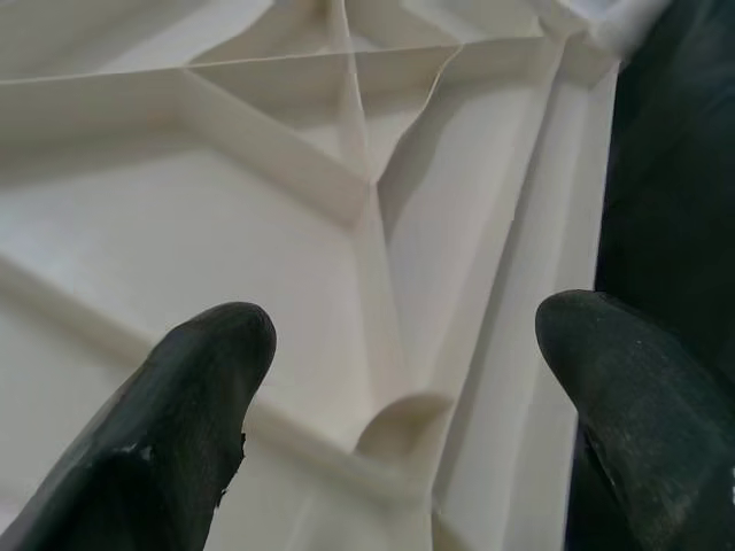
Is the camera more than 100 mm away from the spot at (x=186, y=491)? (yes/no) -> no
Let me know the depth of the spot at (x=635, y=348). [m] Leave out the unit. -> 0.072
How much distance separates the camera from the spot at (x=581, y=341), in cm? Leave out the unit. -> 8.6
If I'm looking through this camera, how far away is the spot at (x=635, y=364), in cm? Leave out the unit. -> 7.0
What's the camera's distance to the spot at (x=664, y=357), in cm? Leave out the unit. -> 6.7
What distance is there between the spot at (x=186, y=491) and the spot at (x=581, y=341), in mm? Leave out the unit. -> 70
